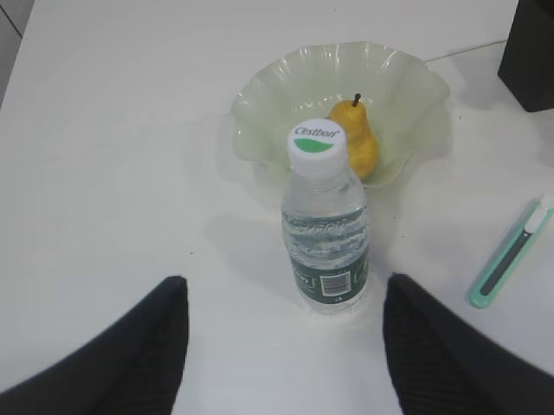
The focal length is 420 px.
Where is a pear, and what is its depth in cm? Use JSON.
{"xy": [358, 143], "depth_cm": 38.7}
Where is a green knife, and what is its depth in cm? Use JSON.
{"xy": [510, 258], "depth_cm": 35.0}
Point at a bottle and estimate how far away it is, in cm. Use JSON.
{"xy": [326, 233], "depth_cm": 26.0}
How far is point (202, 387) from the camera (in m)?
0.33
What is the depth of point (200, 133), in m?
0.52
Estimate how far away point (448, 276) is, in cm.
35.6
